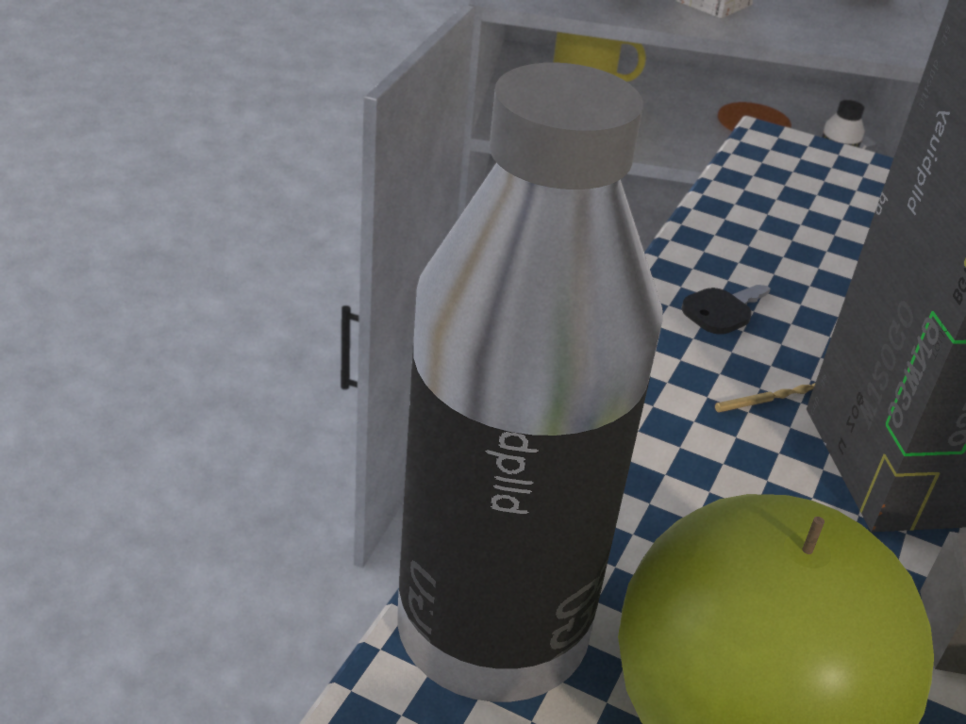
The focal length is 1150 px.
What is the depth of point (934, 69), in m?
0.333
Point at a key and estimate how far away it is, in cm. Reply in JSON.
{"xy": [722, 308], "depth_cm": 46.3}
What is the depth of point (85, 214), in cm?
218.5
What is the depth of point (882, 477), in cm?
36.8
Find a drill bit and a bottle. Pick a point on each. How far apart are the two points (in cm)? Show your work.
Drill bit: pixel (760, 398), depth: about 42.1 cm
Bottle: pixel (526, 392), depth: about 24.5 cm
Difference in the image plane: about 9.2 cm
Depth difference = 42.1 - 24.5 = 17.6 cm
Total distance = sqrt(difference in the image plane^2 + depth difference^2) = sqrt(9.2^2 + 17.6^2) = 19.9 cm
